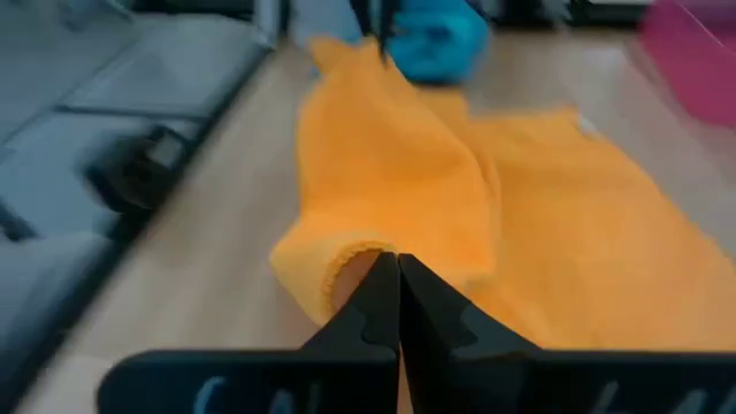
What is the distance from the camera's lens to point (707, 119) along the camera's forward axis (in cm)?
37.3

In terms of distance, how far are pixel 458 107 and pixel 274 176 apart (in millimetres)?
189

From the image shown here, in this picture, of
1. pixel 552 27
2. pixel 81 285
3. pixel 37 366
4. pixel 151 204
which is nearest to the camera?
pixel 37 366

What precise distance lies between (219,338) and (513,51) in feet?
1.585

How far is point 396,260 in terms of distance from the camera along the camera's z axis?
9.6cm

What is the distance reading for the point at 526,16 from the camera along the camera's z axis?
0.552 metres

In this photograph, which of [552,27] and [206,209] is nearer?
[206,209]

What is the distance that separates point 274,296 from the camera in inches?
9.77

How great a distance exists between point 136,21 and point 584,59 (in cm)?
286.6

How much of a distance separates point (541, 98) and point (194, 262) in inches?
14.92

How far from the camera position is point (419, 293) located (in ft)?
0.254

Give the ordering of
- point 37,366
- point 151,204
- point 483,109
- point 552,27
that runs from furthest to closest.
point 552,27 → point 483,109 → point 151,204 → point 37,366

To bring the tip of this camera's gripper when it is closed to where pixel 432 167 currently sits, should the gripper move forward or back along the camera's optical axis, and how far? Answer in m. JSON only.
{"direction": "forward", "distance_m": 0.142}

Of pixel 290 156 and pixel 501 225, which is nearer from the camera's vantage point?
pixel 501 225

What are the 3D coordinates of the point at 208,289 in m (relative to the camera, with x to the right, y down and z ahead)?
(-0.107, 0.054, 0.252)

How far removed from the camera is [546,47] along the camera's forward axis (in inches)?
19.75

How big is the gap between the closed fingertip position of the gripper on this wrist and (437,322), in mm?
43

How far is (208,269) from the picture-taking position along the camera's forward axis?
0.263 meters

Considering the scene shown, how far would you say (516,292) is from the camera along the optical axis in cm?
23.6

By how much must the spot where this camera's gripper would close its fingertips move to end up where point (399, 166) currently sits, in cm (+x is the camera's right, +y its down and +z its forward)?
(1.0, -4.7, 14.4)

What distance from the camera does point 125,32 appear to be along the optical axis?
240.6 cm

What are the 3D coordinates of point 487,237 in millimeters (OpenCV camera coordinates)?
(71, 17, 225)

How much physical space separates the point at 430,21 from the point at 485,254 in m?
0.340

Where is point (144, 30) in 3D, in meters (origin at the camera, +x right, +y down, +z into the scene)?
(-1.446, -1.152, 2.407)

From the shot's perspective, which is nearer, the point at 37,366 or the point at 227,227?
the point at 37,366

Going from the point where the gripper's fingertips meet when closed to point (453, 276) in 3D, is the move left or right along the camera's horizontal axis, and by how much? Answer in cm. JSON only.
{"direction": "right", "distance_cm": 3.6}

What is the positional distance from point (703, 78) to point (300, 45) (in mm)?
460
